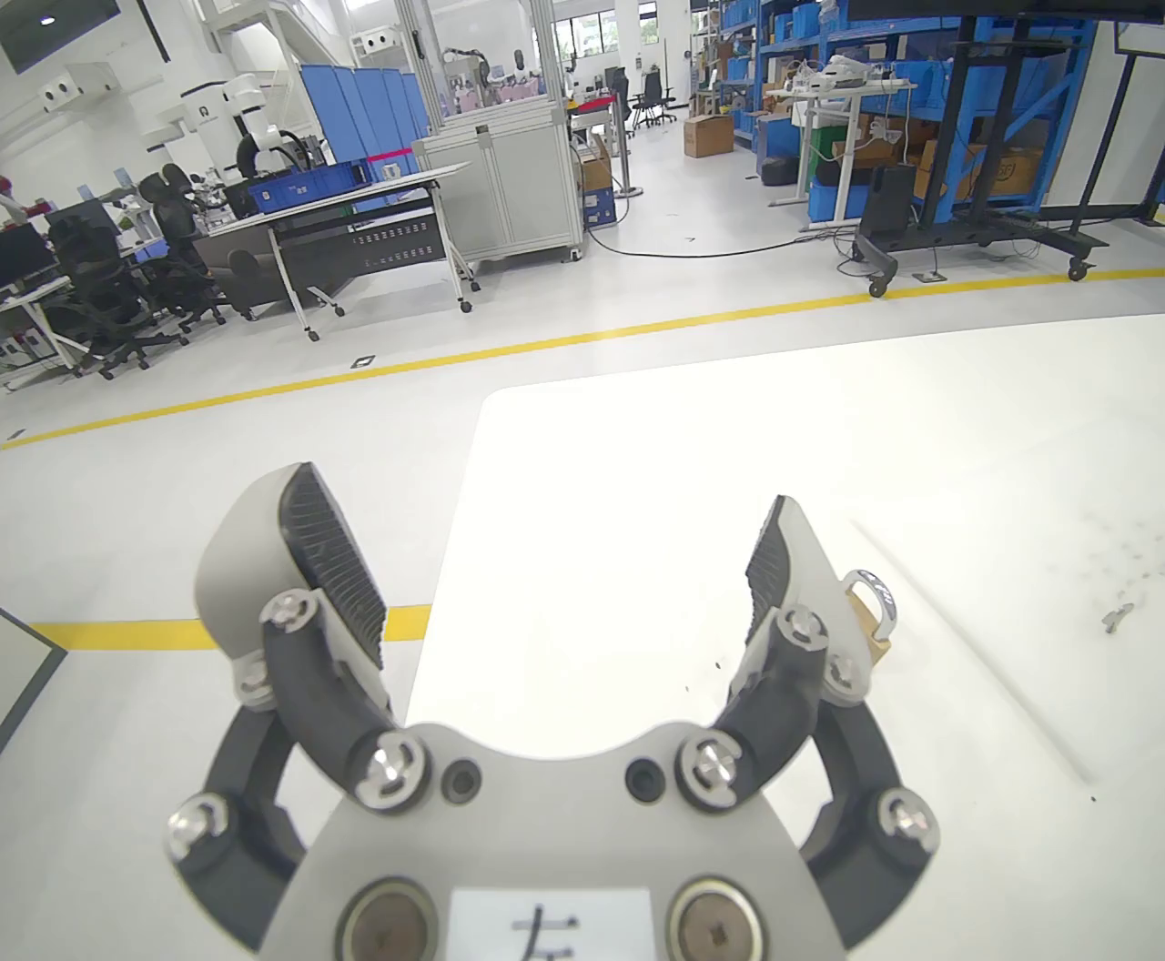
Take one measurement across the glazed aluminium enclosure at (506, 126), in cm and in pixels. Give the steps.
True span ~ 83.7 cm
Edge pixels: (427, 135), (568, 120)
Apparent span = sqrt((568 - 427)**2 + (135 - 120)**2) = 142 px
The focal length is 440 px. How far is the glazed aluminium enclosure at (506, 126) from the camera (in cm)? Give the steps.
Distance = focal length * true span / apparent span = 440 * 83.7 / 142 = 259.4 cm
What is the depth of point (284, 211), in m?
2.239
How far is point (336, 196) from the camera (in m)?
2.220
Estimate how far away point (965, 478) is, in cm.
33.4
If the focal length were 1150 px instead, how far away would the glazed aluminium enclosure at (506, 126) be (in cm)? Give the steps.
Distance = focal length * true span / apparent span = 1150 * 83.7 / 142 = 677.9 cm
